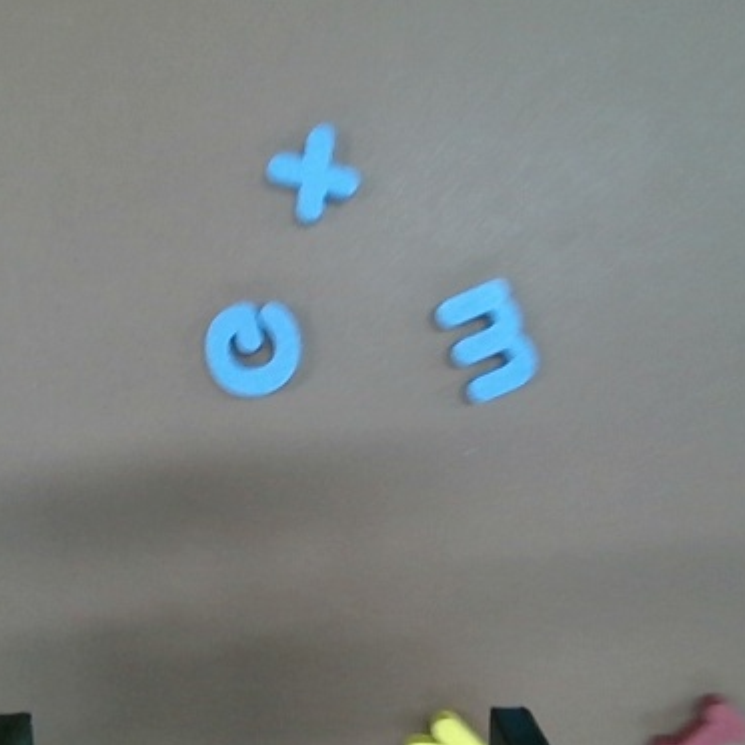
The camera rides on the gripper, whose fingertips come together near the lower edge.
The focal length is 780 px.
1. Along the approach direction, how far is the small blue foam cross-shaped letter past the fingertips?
10.7 centimeters
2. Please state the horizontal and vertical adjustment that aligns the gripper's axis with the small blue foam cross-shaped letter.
Right: 0.9 centimeters, then up: 13.8 centimeters
